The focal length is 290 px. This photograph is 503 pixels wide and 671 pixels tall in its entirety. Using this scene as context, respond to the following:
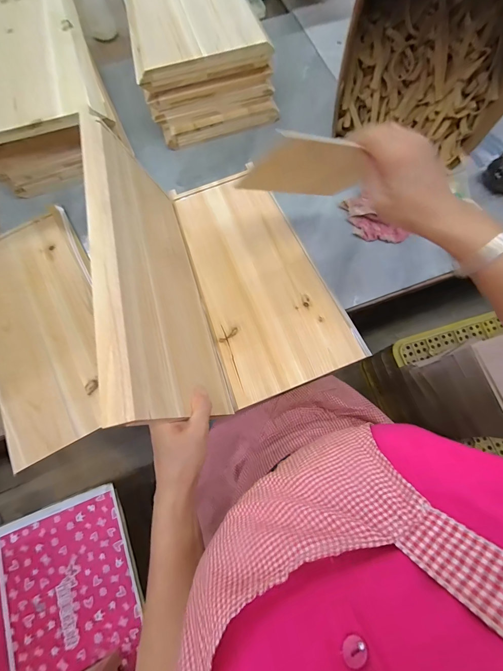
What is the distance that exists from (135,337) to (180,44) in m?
0.56

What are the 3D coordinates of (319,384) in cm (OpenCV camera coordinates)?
(12.3, 8.9, 52.4)

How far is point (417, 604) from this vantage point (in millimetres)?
153

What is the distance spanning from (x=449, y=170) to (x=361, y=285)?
0.30 m

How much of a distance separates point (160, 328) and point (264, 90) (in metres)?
0.56

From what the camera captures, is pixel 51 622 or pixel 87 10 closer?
pixel 51 622

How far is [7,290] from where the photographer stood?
52.3 centimetres

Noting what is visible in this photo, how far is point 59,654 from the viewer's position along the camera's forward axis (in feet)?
2.00

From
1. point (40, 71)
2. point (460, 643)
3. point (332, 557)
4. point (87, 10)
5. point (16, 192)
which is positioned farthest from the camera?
point (87, 10)

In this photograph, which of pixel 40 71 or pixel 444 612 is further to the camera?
pixel 40 71

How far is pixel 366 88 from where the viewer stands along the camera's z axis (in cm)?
52.5

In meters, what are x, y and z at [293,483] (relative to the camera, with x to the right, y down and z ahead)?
(0.038, 0.133, 0.261)

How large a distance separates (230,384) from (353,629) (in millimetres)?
333

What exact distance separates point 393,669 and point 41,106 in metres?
0.77

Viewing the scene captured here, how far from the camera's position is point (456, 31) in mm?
460

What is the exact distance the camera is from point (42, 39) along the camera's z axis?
52.0 cm

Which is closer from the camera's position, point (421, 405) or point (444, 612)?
point (444, 612)

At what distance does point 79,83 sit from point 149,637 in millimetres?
779

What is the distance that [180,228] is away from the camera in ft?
1.79

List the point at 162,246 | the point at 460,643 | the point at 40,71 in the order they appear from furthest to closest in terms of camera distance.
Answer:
1. the point at 40,71
2. the point at 162,246
3. the point at 460,643

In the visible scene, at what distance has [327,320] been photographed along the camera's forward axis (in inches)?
19.23

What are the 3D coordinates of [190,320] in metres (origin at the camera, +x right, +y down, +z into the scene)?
(-0.090, -0.022, 0.432)

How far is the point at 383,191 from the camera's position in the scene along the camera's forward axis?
0.988ft
